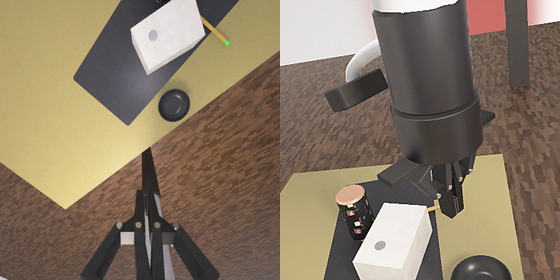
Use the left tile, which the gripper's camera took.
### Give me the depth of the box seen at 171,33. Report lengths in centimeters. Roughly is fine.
Maybe 29 centimeters.

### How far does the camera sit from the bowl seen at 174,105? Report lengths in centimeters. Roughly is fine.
Looks like 42 centimeters.

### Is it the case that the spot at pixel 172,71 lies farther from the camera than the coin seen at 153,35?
yes

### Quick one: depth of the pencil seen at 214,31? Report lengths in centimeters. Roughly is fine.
I'd say 34 centimeters.

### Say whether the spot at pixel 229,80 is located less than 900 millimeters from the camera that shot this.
yes

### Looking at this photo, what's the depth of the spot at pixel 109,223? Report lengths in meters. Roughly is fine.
The camera is 1.80 meters from the spot at pixel 109,223.

